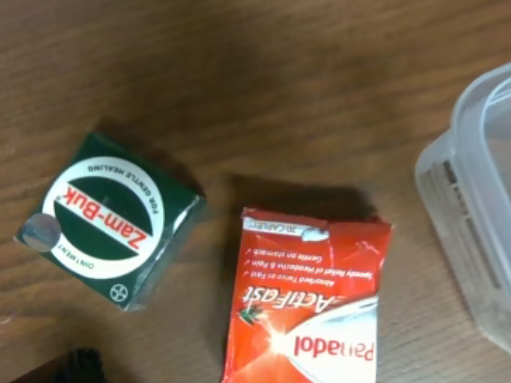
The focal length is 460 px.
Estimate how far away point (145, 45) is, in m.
0.243
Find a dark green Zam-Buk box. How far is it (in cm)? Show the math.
Pixel: (113, 218)
Edge pixels: (52, 183), (170, 257)
Size in pixels = sqrt((170 - 52)**2 + (257 - 183)**2) = 139 px
Physical size ~ 6.3 cm
Distance from the camera = focal length * physical size / size in pixels = 460 * 6.3 / 139 = 20.8 cm
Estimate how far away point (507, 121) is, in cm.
25.0
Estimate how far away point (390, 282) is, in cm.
24.2
